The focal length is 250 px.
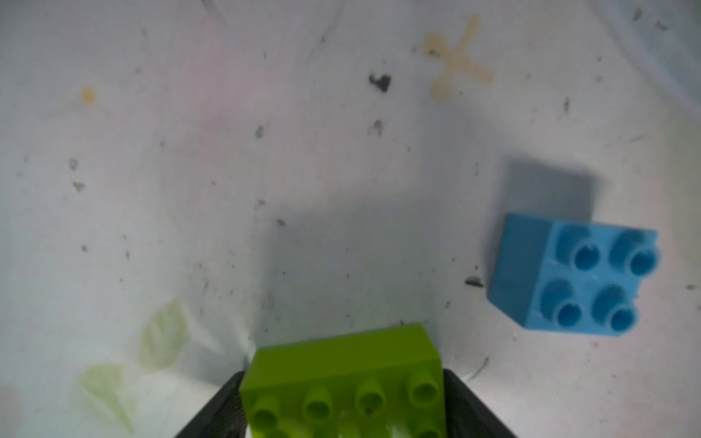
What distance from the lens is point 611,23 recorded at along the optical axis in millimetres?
75

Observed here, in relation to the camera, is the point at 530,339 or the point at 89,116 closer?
the point at 89,116

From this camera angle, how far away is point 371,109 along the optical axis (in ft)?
0.254

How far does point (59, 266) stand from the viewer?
0.085 metres

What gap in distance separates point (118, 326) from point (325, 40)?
4.57 inches

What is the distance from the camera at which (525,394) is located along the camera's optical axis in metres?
0.101

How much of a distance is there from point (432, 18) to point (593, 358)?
133mm

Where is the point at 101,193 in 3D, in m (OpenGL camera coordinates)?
(-0.079, 0.013, -0.080)

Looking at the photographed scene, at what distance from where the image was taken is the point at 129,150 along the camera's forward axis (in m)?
0.078

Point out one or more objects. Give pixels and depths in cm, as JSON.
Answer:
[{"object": "blue brick", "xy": [572, 273], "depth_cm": 7.2}, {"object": "lime brick", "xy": [334, 351], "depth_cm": 8.4}]

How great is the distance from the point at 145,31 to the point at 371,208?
0.083 m

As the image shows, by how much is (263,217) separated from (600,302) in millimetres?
108

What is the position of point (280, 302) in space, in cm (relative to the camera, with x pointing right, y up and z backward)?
(-2.3, -2.3, -9.0)

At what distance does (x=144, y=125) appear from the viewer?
0.077 metres

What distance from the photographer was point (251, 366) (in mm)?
83

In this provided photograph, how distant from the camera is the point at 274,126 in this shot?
0.078 meters
